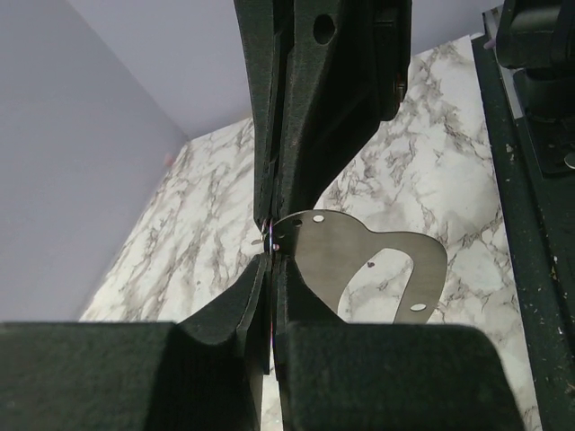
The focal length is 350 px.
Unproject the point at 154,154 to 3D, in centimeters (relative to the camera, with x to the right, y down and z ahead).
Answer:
(-34.3, -16.4, 88.2)

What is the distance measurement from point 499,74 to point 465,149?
0.504ft

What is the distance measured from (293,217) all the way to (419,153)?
1.287 ft

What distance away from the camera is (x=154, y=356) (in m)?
0.034

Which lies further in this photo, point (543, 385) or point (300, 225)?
point (543, 385)

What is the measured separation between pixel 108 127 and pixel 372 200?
63.1 cm

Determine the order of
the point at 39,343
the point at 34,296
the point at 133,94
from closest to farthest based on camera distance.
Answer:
1. the point at 39,343
2. the point at 34,296
3. the point at 133,94

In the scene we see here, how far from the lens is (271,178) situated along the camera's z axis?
14.4 cm

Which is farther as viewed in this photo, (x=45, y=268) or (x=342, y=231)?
(x=45, y=268)

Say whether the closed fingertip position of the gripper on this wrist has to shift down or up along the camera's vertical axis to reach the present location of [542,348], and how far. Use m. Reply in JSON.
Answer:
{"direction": "down", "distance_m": 0.084}

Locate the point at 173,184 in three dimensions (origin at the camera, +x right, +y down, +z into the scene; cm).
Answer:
(-27.3, -8.3, 82.4)

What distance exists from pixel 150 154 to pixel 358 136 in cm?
80.6

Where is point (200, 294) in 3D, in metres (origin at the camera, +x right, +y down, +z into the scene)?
(-0.133, 0.112, 0.523)

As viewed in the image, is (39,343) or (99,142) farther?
(99,142)

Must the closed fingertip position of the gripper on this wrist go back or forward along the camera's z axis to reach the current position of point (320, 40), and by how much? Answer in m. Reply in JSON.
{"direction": "back", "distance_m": 0.023}

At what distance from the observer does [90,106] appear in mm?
752

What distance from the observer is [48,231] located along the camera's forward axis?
0.649 metres

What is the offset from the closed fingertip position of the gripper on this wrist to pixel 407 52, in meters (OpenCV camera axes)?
(0.060, -0.095, 0.010)

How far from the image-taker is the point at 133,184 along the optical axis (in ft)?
2.685

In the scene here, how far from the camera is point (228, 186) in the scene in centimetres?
68.5

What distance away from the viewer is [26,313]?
1.969 ft

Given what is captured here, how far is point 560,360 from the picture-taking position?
0.266 meters

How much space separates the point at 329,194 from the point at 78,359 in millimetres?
498

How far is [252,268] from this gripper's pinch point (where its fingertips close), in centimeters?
2.3

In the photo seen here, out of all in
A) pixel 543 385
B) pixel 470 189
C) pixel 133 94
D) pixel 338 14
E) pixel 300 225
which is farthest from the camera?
pixel 133 94

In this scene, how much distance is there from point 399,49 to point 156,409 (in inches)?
6.37

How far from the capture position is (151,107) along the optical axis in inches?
35.21
